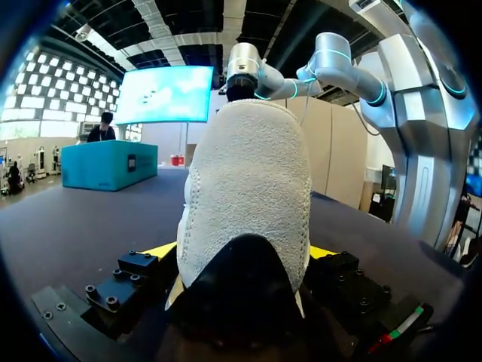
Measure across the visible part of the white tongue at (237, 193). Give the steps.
Physical span ≈ 5.1 cm
Edges: (184, 191), (310, 197)
Apparent span = √((310 - 184)² + (197 - 191)²) = 126 px
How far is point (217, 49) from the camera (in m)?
3.452
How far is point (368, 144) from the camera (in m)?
2.180
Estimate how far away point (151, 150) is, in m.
0.600
